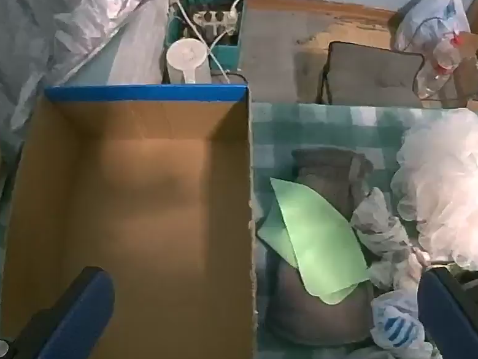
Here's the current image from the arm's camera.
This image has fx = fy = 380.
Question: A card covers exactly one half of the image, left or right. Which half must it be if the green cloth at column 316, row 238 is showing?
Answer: left

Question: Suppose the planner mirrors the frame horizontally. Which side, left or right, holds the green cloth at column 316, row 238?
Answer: left

